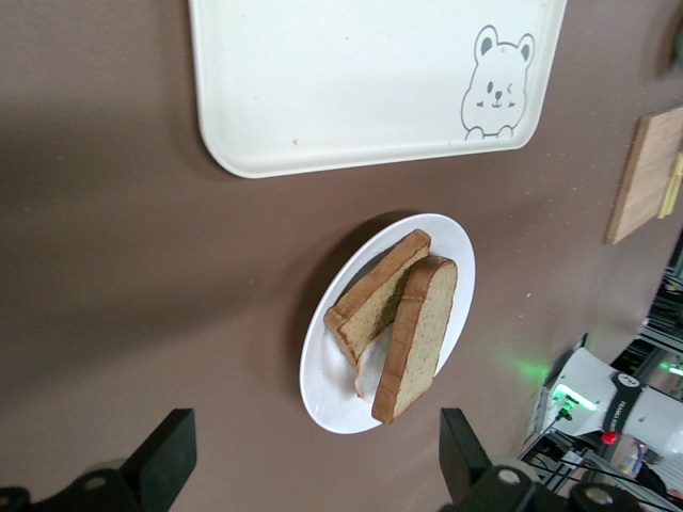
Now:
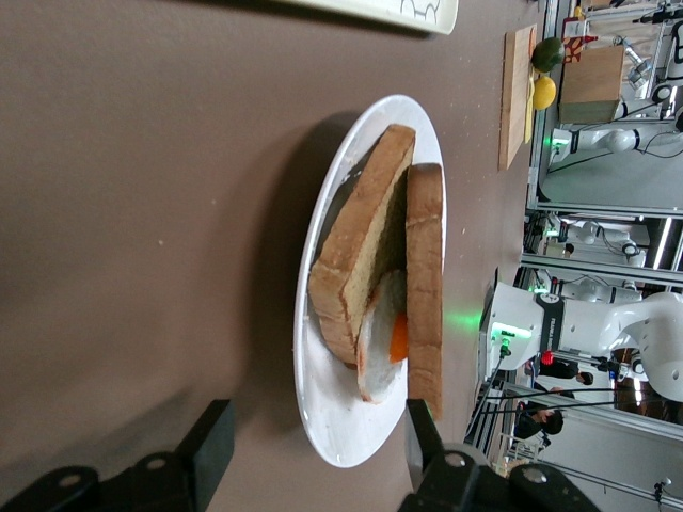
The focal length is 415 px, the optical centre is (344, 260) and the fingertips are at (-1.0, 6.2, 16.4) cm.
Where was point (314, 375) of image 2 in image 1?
[323, 369]
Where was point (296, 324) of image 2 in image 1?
[307, 336]
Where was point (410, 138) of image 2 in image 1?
[424, 242]
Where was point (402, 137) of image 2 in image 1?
[419, 240]
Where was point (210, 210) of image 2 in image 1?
[281, 268]
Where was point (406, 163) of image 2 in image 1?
[416, 258]
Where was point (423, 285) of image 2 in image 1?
[399, 338]
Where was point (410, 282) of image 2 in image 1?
[392, 334]
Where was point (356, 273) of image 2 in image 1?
[357, 319]
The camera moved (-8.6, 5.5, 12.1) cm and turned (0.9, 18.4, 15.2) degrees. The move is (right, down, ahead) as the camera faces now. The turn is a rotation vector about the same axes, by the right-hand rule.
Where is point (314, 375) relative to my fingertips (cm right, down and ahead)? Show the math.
In image 1: (323, 369)
Lens distortion: small
With the camera's turn undone = (323, 369) rotated by (-0.9, -18.4, -15.2) degrees = (217, 403)
Disparity in x = 217 − 314 = -97 px
Pixels from centre = 217 − 344 = -127 px
Depth = (focal length × move right − pixels from centre × move ahead) / disparity = (415 × (-8.6) − (-127) × 12.1) / (-97) = (-3569 − (-1536.7)) / (-97) = -2032.3 / (-97) = 21.0 cm
Right of the camera = (x − centre x) × depth / focal length = (314 − 344) × 21.0 / 415 = -1.5 cm
Down from the camera = (y − centre y) × depth / focal length = (375 − 260) × 21.0 / 415 = 5.8 cm
From the fingertips = (right, down, depth) − fingertips = (-1.5, 5.8, 21.0) − (-1.0, 6.2, 16.4) = (-0.5, -0.4, 4.6) cm
Between the fingers? no
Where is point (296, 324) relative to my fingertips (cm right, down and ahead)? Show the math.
In image 1: (307, 336)
Lens distortion: small
With the camera's turn undone = (307, 336) rotated by (-0.9, -18.4, -15.2) degrees = (190, 375)
Disparity in x = 190 − 296 = -106 px
Pixels from centre = 190 − 344 = -154 px
Depth = (focal length × move right − pixels from centre × move ahead) / disparity = (415 × (-8.6) − (-154) × 12.1) / (-106) = (-3569 − (-1863.4)) / (-106) = -1705.6 / (-106) = 16.1 cm
Right of the camera = (x − centre x) × depth / focal length = (296 − 344) × 16.1 / 415 = -1.9 cm
Down from the camera = (y − centre y) × depth / focal length = (324 − 260) × 16.1 / 415 = 2.5 cm
From the fingertips = (right, down, depth) − fingertips = (-1.9, 2.5, 16.1) − (-1.0, 6.2, 16.4) = (-0.9, -3.7, -0.3) cm
Between the fingers? no
